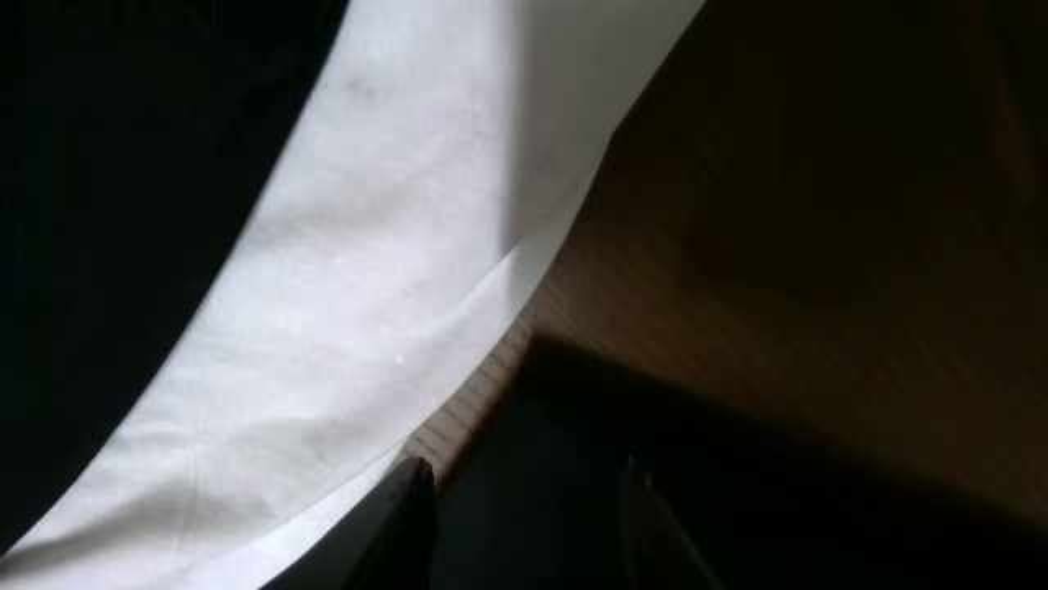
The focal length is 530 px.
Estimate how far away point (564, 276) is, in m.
0.132
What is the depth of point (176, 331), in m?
0.129
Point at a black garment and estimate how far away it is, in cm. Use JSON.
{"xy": [154, 89], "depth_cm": 9.9}
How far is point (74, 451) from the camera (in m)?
0.139
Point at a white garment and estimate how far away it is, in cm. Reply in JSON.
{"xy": [475, 95], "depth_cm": 10.9}
